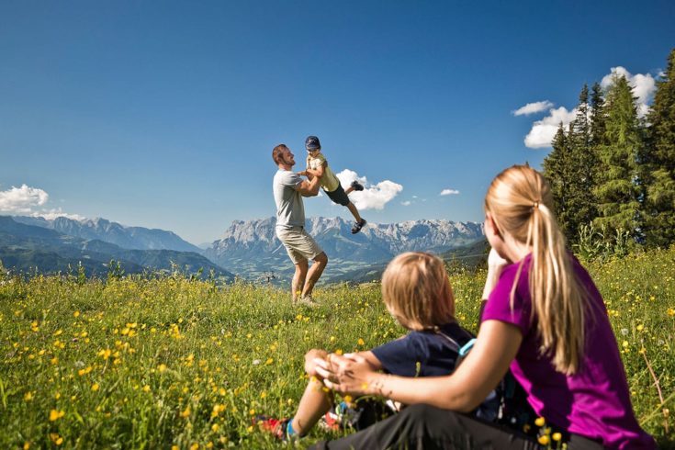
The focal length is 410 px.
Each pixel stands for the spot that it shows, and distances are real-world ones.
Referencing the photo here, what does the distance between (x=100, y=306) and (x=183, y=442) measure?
607 centimetres

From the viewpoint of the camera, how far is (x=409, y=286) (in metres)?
2.34

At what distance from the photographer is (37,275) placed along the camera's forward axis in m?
10.6

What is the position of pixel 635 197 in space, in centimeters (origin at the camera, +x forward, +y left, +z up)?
(3203, -2350, 213)

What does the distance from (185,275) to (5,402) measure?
7.37 m

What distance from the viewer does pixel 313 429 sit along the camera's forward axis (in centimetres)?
273

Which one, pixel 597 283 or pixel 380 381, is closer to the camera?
pixel 380 381

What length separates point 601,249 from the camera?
13789 millimetres

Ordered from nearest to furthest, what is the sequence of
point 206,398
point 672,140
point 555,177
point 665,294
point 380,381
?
point 380,381
point 206,398
point 665,294
point 672,140
point 555,177

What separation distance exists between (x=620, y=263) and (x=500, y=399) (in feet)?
33.3

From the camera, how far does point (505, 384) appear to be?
2.13 meters

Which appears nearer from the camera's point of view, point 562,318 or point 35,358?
point 562,318

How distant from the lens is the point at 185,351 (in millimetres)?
4598

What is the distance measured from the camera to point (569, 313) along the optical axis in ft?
5.88

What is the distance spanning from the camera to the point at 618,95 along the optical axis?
32.9 meters

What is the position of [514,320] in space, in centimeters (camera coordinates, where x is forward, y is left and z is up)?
(176, -77, -41)

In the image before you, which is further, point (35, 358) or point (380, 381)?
point (35, 358)

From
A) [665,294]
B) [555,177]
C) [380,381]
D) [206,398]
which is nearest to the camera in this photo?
[380,381]

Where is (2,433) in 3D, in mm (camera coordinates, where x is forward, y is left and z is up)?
(2393, 1971, -1223)

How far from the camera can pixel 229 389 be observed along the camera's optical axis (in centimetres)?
319

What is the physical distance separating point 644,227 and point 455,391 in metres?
36.5

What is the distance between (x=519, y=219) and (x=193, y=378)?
301 cm

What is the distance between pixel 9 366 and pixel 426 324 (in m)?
4.15
